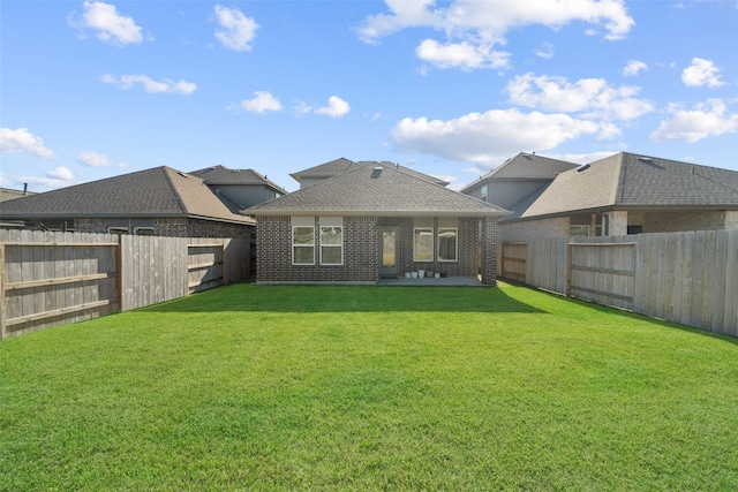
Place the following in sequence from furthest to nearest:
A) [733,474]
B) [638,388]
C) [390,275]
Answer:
[390,275]
[638,388]
[733,474]

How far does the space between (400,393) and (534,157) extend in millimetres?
23211

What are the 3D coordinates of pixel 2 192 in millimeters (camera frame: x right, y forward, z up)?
(-26202, 25938, 3796)

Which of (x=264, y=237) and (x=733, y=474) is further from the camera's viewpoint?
(x=264, y=237)

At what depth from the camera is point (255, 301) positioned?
10109mm

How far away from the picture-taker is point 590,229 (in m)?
15.1

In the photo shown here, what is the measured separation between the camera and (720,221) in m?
13.0

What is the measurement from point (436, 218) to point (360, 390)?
12.7m

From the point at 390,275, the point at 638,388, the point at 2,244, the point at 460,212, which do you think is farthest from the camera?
the point at 390,275

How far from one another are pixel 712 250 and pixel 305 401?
7.83m

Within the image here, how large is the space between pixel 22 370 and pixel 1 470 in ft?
8.61

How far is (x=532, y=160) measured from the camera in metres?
22.8

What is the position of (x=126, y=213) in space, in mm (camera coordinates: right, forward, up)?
(-9853, 14711, 1311)

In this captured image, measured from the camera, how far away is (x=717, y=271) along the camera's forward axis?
666cm

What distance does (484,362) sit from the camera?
489 cm

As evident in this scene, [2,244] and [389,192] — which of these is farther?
[389,192]

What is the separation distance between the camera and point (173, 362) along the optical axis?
497cm

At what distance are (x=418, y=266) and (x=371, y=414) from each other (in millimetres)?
12761

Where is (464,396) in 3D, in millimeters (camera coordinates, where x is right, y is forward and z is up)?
(1005, 3828, -1596)

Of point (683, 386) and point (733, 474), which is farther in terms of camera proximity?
point (683, 386)

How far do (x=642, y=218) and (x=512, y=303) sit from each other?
1081cm

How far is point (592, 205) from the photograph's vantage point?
527 inches

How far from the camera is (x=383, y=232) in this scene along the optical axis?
1577cm
